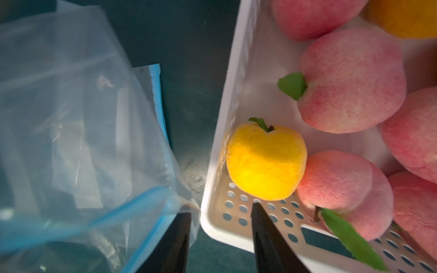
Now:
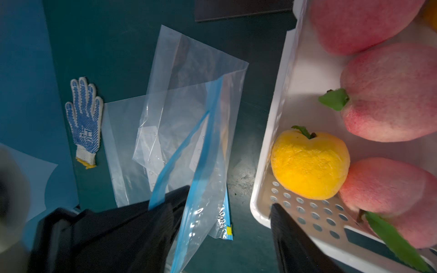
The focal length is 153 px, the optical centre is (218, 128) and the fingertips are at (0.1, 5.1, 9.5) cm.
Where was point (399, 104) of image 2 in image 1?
[357, 90]
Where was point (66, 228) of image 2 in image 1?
out of view
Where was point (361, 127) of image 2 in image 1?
[319, 116]
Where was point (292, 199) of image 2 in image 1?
[249, 202]
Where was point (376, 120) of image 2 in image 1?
[334, 109]
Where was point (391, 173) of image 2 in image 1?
[345, 165]
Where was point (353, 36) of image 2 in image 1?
[313, 13]
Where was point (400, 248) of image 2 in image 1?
[355, 244]
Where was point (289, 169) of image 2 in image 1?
[246, 168]
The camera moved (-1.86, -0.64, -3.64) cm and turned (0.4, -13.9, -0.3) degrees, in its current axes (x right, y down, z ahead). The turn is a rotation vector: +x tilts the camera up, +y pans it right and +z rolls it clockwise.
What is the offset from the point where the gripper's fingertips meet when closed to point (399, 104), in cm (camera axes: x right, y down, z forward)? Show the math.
Match in image 1: (357, 90)
Lens distortion: small
Corrected for the turn = (357, 90) rotated by (-0.4, 13.9, 0.3) degrees = (446, 80)
Disparity in x = 446 - 399 = 47 px
Pixels from centre = 446 - 218 = 228 px
Depth = (focal length · move right - pixels from centre · move ahead) / disparity = (153 · (-1.86) - 228 · (-3.64)) / 47 = (-284.58 - (-829.92)) / 47 = 545.34 / 47 = 11.6 cm
Right of the camera = (x - centre x) · depth / focal length = (399 - 218) · 11.6 / 153 = 13.7 cm
Down from the camera = (y - centre y) · depth / focal length = (104 - 128) · 11.6 / 153 = -1.8 cm
From the fingertips = (right, down, depth) - fingertips = (13.7, -1.8, 11.6) - (0.1, 5.1, 9.5) = (13.6, -6.9, 2.1) cm
Would closing now pinch that exact spot? no
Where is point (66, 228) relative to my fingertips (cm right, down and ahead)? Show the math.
Match in image 1: out of view, so can't triangulate
Depth by eye ≈ 9.2 cm
Right of the camera ≈ -9.1 cm
Down from the camera ≈ 5.6 cm
From the fingertips = (right, down, depth) - fingertips = (-9.1, 5.6, 9.2) - (0.1, 5.1, 9.5) = (-9.2, 0.5, -0.3) cm
Would closing now pinch that exact spot? no
